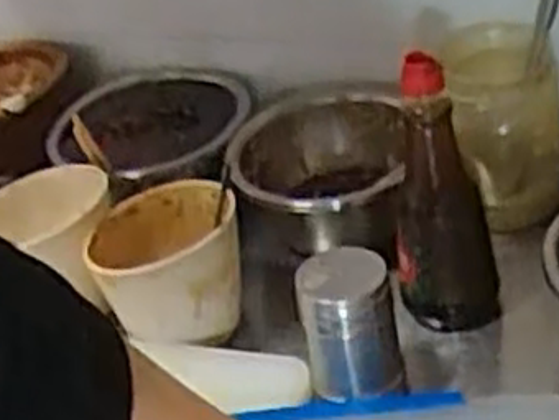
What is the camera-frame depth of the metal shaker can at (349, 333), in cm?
76.8
